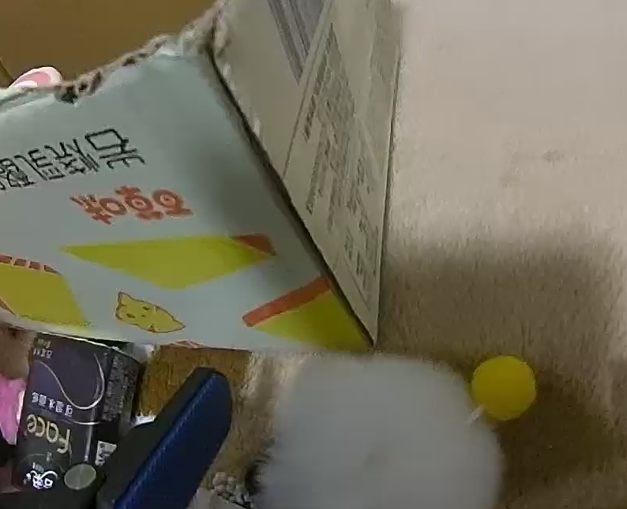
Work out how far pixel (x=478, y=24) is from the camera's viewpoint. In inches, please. 8.3
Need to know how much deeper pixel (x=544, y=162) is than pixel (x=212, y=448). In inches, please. 2.4
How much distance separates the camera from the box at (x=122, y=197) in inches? 3.3
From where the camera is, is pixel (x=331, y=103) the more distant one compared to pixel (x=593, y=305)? No.
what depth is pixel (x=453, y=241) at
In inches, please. 6.2
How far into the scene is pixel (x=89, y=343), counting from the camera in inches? 6.4
